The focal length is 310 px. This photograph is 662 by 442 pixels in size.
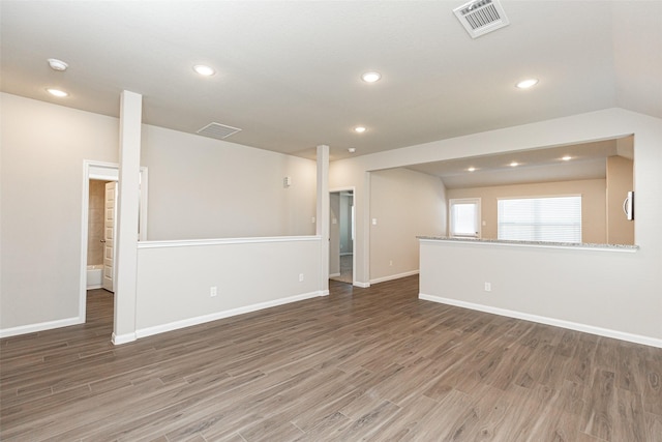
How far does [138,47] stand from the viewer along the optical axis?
2416 mm

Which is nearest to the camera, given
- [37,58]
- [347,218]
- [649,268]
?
[37,58]

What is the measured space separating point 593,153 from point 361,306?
16.2ft

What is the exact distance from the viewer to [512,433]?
6.21ft

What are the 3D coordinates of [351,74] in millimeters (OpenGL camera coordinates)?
(185, 1344, -2801)

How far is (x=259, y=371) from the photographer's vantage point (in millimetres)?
2664

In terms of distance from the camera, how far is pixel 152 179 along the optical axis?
4.36 m

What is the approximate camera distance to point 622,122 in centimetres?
344

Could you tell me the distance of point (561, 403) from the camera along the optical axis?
220 cm

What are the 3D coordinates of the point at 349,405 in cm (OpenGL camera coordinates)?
(13, -131, -217)

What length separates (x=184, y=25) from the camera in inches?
84.0

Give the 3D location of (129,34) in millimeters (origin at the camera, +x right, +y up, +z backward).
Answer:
(-1480, 1370, -2252)

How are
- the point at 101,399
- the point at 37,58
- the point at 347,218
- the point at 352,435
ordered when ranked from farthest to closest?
1. the point at 347,218
2. the point at 37,58
3. the point at 101,399
4. the point at 352,435

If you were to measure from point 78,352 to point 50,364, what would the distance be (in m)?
0.26

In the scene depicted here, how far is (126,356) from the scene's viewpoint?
2926mm

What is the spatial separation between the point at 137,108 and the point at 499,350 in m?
4.60

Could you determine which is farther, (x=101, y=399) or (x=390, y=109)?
(x=390, y=109)

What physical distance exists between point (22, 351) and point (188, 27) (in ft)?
11.3

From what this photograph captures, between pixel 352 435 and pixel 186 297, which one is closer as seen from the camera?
pixel 352 435

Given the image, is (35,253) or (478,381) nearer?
(478,381)

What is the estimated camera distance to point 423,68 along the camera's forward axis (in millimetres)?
2691

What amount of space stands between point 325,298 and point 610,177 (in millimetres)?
5350

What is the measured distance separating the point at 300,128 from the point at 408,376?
11.3 feet
